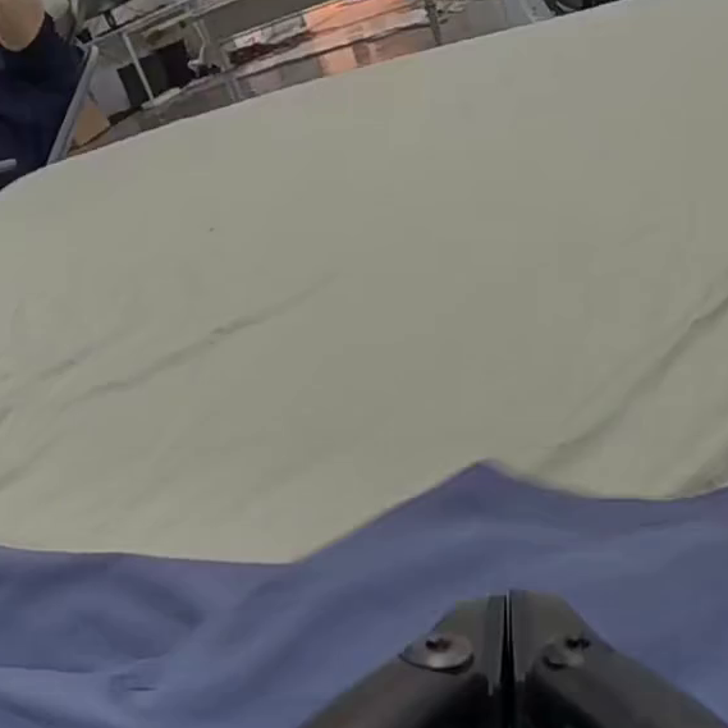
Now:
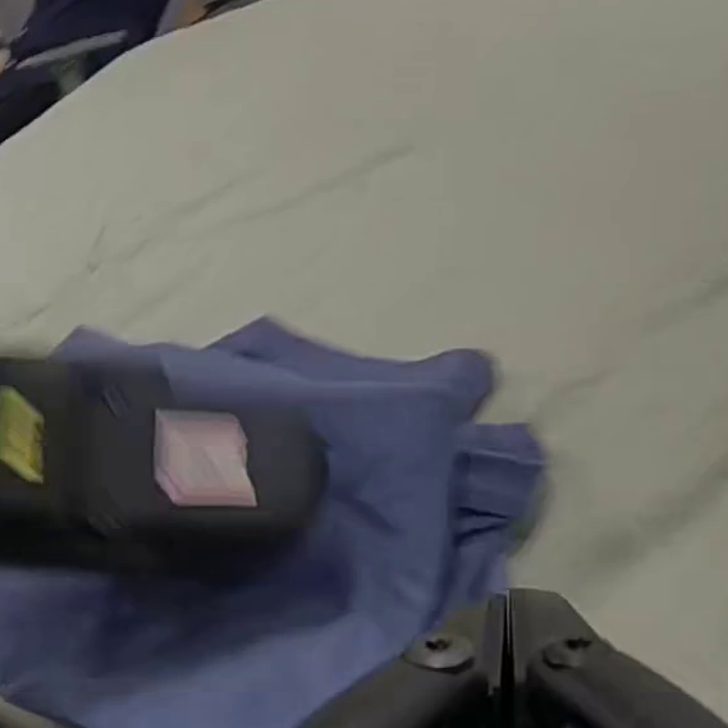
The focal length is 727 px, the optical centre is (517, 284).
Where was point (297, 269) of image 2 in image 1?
[141, 446]
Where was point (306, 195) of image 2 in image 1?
[156, 364]
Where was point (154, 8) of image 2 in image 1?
[45, 136]
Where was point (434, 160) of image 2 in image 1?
[274, 333]
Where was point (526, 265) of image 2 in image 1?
[341, 455]
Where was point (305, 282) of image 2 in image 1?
[146, 461]
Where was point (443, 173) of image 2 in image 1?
[280, 348]
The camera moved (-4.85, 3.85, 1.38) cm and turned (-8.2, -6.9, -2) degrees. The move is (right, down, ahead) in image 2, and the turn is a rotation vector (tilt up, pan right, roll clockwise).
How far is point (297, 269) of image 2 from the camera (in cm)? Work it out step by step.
In image 1: (141, 446)
Lens distortion: too large to triangulate
Estimated depth ≈ 39.9 cm
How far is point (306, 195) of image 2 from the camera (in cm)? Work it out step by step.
In image 1: (156, 364)
Lens distortion: too large to triangulate
Estimated depth ≈ 47.0 cm
